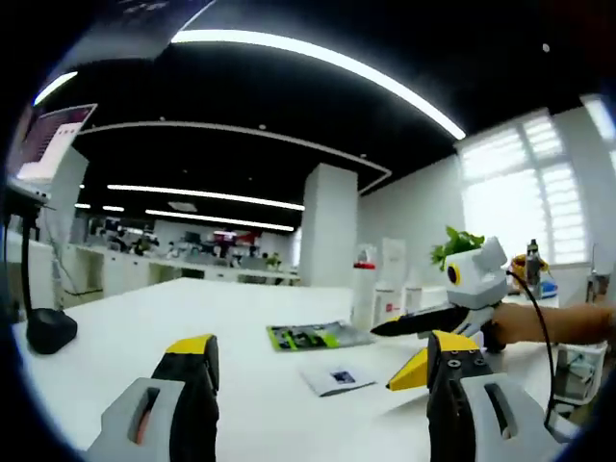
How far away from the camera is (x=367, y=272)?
1.250 feet

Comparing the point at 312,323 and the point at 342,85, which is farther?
the point at 342,85

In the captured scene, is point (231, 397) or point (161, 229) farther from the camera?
point (161, 229)

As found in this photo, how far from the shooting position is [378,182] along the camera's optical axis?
12.487ft

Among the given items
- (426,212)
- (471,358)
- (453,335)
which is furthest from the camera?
(426,212)

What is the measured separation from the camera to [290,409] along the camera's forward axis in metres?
0.119

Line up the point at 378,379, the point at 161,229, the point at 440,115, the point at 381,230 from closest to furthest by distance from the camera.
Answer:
the point at 378,379 < the point at 440,115 < the point at 381,230 < the point at 161,229

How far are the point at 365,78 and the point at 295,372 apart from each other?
208.4 cm

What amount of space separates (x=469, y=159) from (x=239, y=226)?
527.8cm

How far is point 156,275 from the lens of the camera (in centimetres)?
205.3

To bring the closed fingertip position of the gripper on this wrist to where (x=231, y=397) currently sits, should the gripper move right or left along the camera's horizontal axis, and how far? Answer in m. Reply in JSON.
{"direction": "left", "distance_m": 0.069}

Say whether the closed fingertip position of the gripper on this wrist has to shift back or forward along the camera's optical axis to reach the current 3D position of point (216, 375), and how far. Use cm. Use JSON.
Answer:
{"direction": "back", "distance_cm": 4.7}

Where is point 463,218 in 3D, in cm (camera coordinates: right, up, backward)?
(186.8, 33.4, -213.3)

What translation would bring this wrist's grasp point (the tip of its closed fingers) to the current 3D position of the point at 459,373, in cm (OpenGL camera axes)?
(6.3, -0.5, 6.6)

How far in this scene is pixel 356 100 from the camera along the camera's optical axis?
6.557 ft

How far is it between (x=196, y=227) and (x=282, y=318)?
5470 millimetres

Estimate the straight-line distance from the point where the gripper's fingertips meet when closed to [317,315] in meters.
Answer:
0.368

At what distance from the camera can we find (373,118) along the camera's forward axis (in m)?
2.259

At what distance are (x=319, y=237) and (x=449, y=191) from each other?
6.664ft

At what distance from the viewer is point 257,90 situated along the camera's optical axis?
1.867 metres

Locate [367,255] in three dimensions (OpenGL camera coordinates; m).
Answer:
(0.096, -0.023, -0.394)

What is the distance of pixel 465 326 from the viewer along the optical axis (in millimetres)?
160

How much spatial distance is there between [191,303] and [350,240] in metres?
2.890

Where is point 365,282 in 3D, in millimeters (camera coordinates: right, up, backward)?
(90, -74, -379)

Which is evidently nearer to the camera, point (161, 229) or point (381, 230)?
point (381, 230)

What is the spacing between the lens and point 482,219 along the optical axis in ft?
6.136

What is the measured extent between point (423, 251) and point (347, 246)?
1.159m
